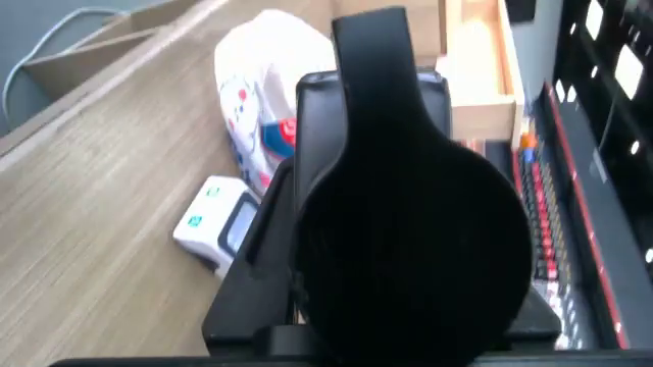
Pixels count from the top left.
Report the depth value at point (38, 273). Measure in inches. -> About 9.7 inches
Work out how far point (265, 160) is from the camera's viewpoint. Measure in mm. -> About 453 millimetres
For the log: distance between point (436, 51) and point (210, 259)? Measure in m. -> About 0.716 metres
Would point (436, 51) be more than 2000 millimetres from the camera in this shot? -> No
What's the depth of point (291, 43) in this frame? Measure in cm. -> About 44.0 centimetres
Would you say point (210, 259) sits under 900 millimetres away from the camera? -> Yes
